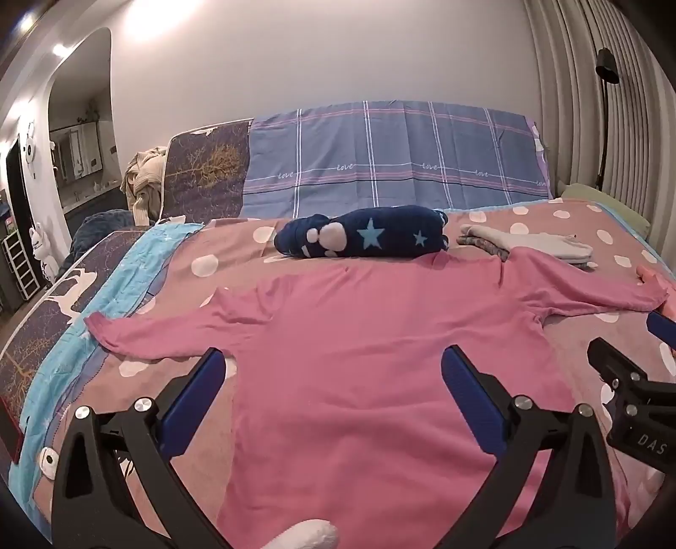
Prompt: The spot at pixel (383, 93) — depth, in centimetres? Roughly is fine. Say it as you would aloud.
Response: one hundred two centimetres

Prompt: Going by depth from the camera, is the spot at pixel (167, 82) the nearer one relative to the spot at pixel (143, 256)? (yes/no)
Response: no

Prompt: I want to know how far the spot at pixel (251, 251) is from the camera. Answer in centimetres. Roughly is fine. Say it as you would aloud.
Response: sixty-six centimetres

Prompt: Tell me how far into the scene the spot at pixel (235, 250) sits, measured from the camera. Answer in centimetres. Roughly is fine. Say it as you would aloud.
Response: sixty-five centimetres

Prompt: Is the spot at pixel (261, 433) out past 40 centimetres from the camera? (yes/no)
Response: no

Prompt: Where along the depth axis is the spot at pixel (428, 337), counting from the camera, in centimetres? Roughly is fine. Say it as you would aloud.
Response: thirty centimetres

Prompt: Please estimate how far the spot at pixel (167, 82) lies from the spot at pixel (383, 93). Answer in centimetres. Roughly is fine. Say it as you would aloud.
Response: one hundred twenty-six centimetres

